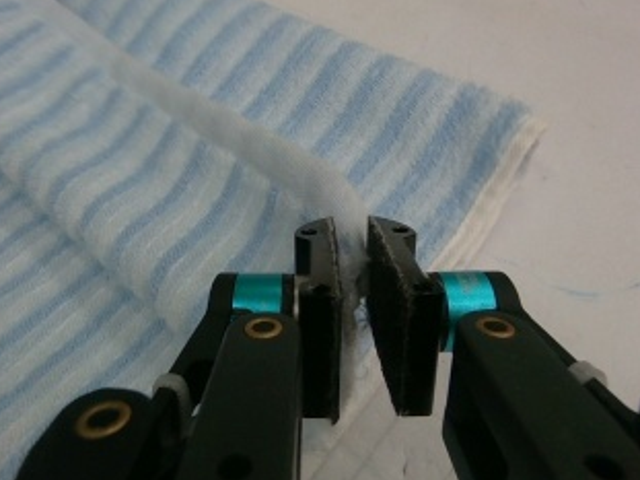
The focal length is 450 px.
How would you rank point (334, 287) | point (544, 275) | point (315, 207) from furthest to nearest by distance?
point (544, 275)
point (315, 207)
point (334, 287)

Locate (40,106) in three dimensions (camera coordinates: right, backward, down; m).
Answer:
(-0.123, -0.191, -0.059)

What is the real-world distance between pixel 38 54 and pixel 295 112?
4.75 inches

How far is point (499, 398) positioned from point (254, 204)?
0.357 feet

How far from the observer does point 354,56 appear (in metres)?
0.20

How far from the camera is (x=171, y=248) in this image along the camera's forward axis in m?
0.15

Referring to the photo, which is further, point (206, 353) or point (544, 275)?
point (544, 275)

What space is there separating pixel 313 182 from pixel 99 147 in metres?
0.10

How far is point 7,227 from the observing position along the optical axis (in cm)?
17.5

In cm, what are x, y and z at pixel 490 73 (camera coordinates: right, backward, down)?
(8.0, -21.2, -7.8)

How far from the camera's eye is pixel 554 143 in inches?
7.39

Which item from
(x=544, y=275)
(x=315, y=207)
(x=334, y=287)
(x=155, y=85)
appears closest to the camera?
(x=334, y=287)

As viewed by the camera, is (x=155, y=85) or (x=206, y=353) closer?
(x=206, y=353)

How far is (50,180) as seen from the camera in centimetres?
17.4

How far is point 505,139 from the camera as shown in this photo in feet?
0.52

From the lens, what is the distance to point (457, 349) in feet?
0.23

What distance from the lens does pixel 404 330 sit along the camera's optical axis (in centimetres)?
7.8

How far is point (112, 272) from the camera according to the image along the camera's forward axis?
6.19 inches

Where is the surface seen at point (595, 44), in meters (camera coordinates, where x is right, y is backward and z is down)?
(0.133, -0.220, -0.095)

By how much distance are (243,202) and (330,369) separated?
87 millimetres

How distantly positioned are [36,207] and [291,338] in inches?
6.38

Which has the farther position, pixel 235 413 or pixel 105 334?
pixel 105 334

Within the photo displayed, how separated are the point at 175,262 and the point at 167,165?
46 mm
